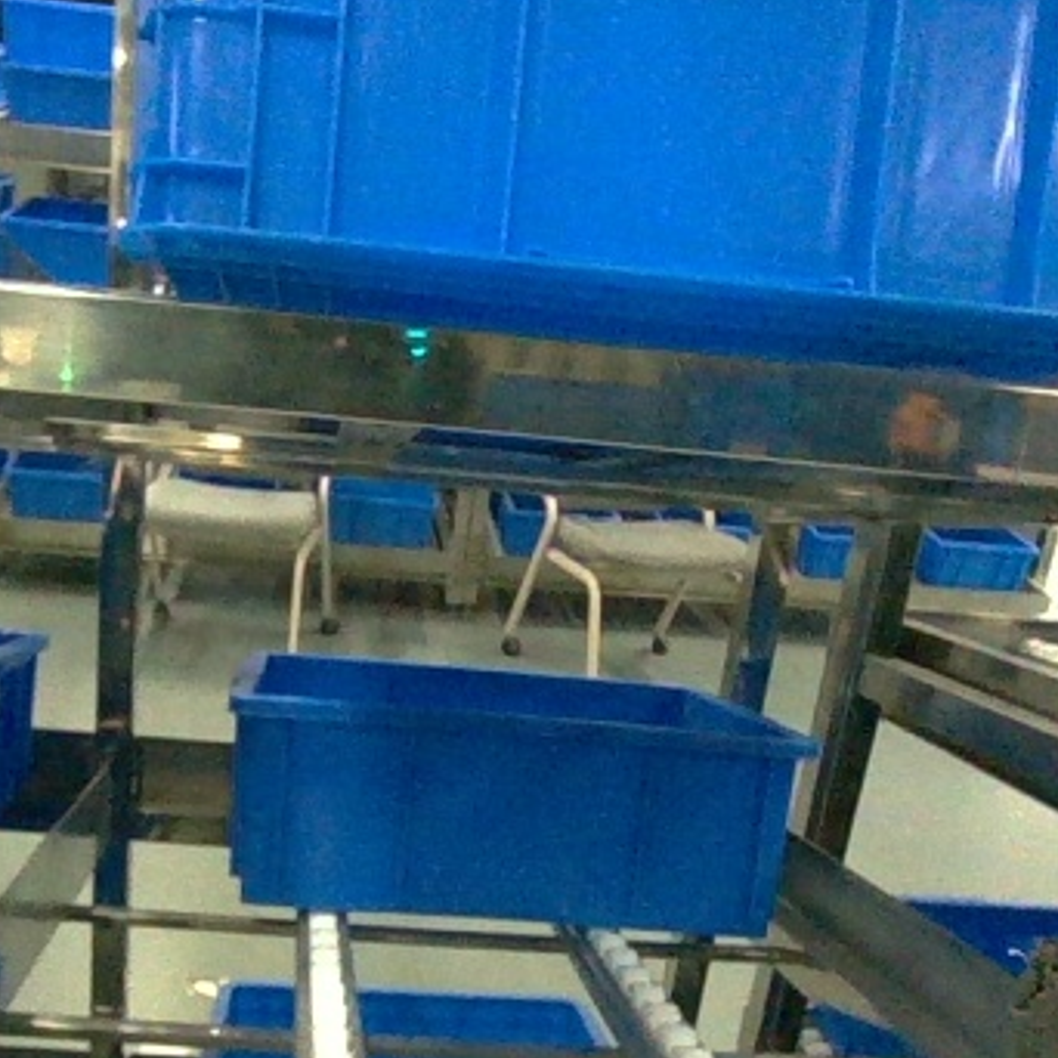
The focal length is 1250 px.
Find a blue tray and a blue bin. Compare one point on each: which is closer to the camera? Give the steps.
Blue tray: pixel (901, 134), depth ≈ 45.2 cm
Blue bin: pixel (412, 787), depth ≈ 99.1 cm
Compare the depths: 45.2 < 99.1
Answer: blue tray
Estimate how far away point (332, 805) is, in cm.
98.9
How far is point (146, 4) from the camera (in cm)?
45.6
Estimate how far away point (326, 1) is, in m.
0.430
